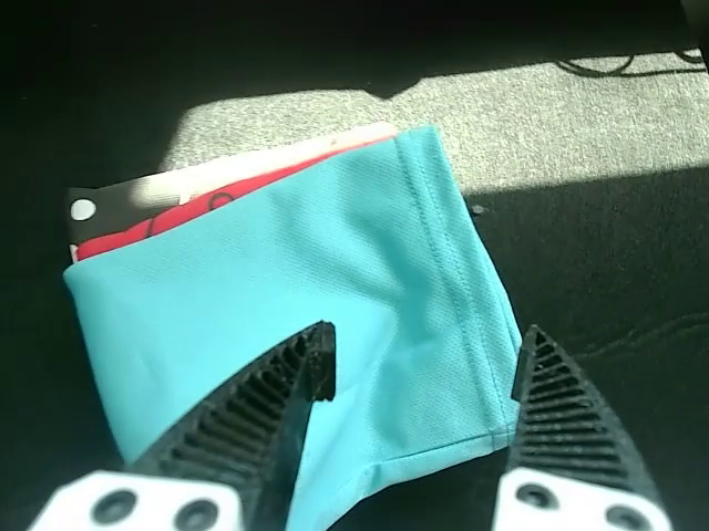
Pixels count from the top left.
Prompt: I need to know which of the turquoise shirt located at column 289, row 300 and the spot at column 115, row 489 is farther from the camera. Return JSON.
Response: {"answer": "turquoise shirt located at column 289, row 300"}

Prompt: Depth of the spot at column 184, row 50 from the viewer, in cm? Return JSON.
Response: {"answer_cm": 28.8}

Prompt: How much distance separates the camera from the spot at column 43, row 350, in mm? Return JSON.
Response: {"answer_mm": 243}

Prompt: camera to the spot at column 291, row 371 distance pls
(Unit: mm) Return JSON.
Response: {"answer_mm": 112}

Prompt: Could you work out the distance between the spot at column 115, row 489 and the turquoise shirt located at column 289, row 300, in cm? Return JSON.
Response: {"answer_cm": 13.4}

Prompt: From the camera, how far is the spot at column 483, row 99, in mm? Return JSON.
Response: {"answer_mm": 324}

